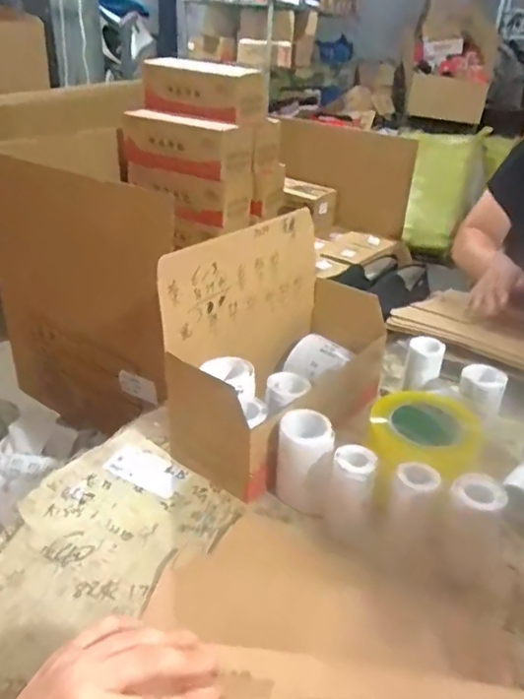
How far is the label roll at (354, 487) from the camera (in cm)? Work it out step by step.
Edge pixels: (358, 445), (342, 541)
Actual size ≈ 10.2 cm
Apparent size = √((358 - 342)² + (541 - 445)²) = 97 px
Focal length ≈ 560 px
Distance from the camera = focal length × actual size / apparent size = 560 × 10.2 / 97 = 58.9 cm
